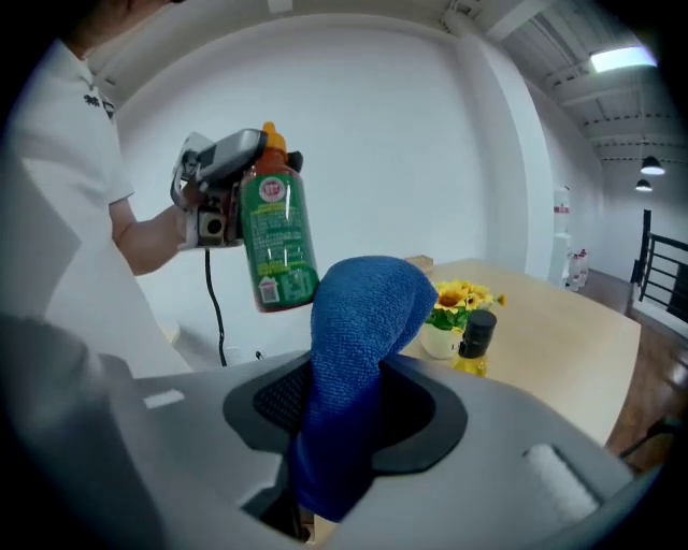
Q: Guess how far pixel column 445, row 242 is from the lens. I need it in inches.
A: 35.7 in.
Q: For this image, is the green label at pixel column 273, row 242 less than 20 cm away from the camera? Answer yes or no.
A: Yes.
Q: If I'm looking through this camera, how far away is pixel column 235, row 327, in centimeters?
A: 92.1 cm.
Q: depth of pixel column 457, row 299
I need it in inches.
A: 11.7 in.
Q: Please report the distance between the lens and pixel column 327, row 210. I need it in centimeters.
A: 79.2 cm.
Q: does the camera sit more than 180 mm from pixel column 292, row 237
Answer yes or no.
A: No.
